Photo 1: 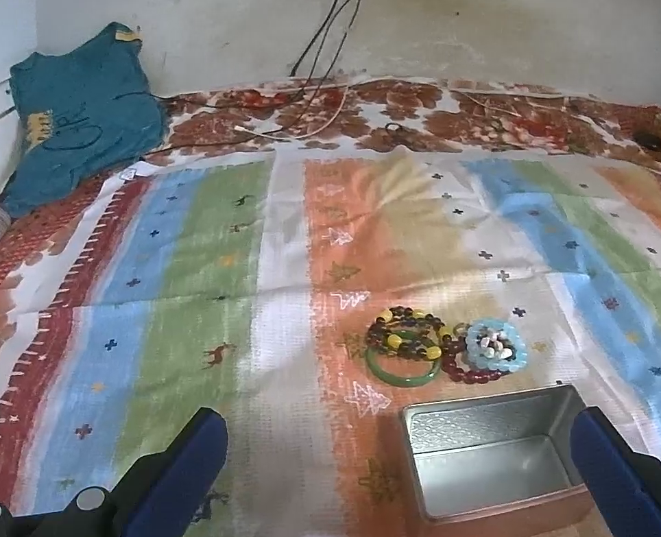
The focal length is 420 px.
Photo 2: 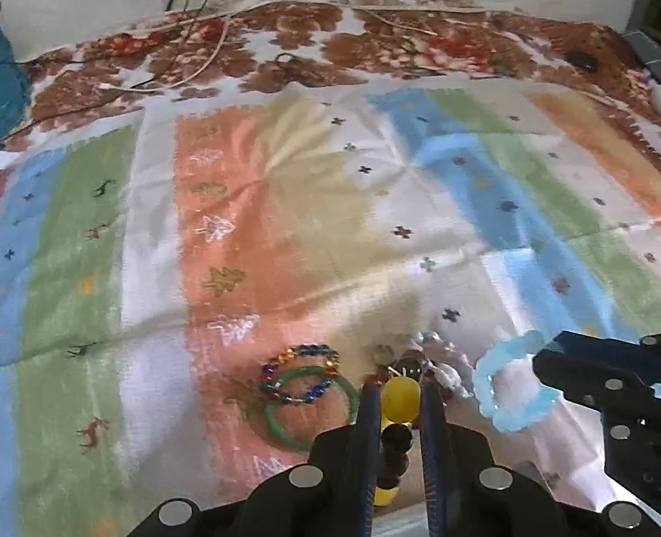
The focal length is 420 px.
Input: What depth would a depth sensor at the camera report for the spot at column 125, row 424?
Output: roughly 28.3cm
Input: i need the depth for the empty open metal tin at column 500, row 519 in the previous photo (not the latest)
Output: roughly 20.7cm
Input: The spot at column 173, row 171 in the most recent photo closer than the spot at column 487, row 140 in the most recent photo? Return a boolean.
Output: true
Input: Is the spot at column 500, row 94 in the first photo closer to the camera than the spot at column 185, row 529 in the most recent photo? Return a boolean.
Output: false
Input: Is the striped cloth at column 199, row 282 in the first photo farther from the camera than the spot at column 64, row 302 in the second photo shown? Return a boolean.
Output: true
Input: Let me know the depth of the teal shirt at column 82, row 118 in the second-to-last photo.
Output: roughly 81.2cm
